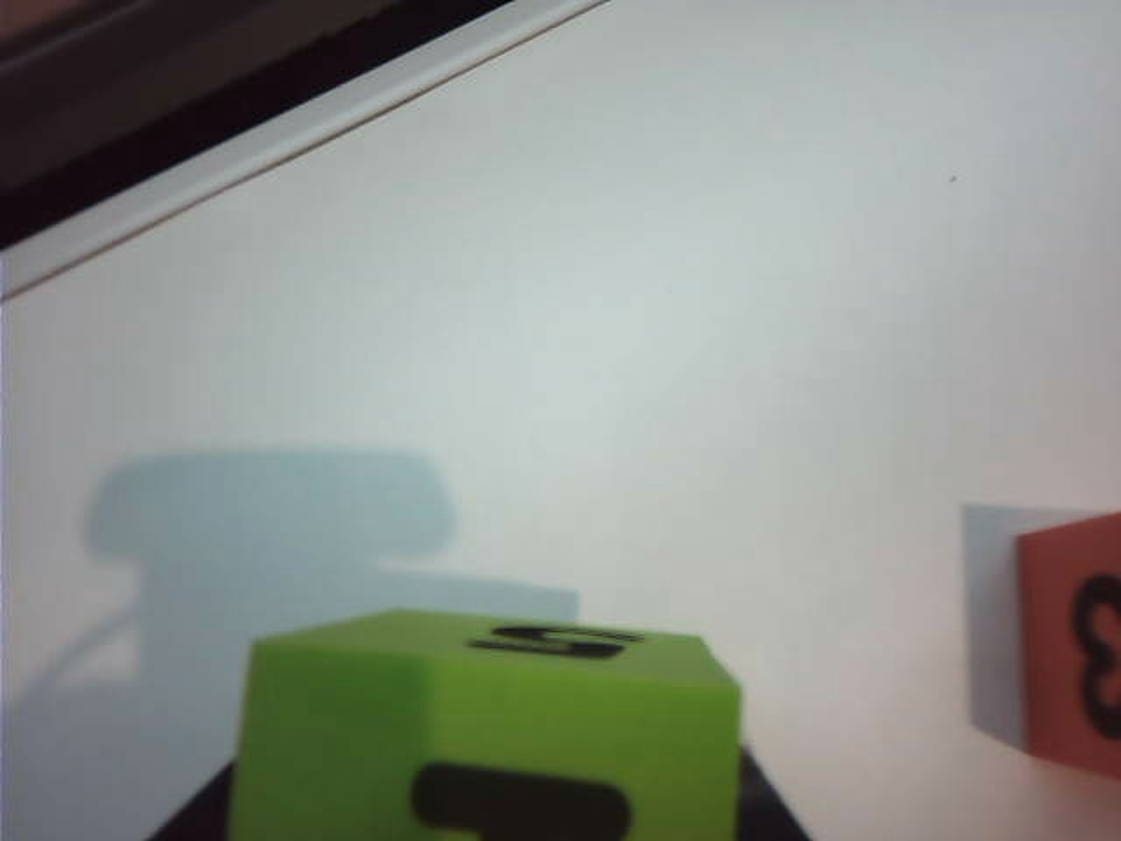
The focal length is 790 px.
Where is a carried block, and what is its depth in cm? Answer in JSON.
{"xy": [484, 734], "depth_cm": 7.4}
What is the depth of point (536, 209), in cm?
21.6
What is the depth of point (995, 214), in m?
0.21
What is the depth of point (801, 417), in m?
0.20
